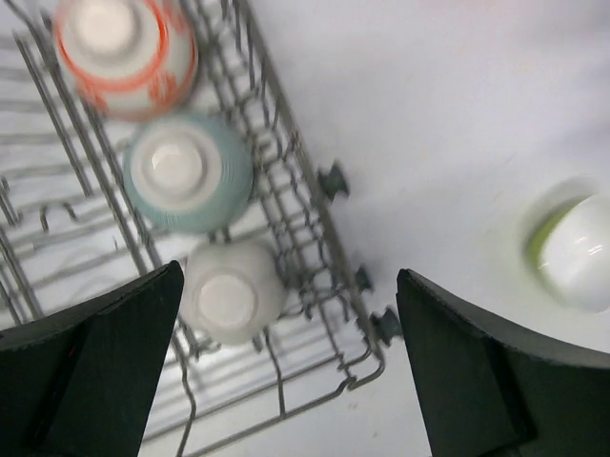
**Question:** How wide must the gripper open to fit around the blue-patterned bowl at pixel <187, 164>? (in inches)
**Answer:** 4.1 in

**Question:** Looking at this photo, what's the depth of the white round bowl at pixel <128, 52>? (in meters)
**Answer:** 0.271 m

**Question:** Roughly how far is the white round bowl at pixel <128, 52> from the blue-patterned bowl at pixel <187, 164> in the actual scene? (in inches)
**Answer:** 3.6 in

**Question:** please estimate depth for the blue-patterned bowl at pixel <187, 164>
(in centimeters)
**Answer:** 28.1 cm

